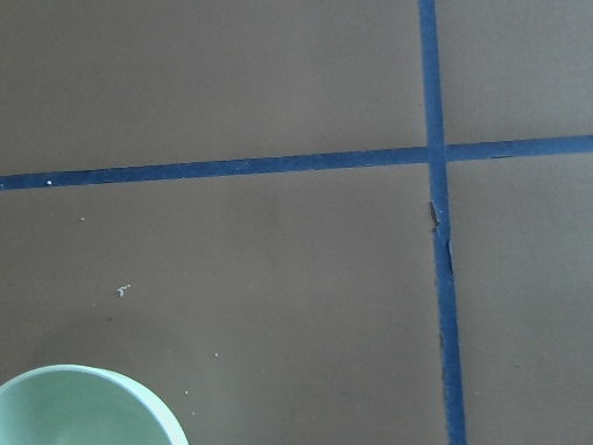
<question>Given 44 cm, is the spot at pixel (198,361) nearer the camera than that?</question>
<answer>Yes</answer>
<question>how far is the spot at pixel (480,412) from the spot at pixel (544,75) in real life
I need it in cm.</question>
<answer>Looks like 20.0 cm.</answer>
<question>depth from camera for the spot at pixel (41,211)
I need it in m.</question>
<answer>Depth: 0.360 m.</answer>
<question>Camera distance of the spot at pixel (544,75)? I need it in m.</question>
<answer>Roughly 0.318 m from the viewpoint.</answer>
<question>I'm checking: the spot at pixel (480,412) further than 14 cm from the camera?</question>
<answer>Yes</answer>
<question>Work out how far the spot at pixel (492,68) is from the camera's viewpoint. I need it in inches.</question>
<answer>Around 12.7 in.</answer>
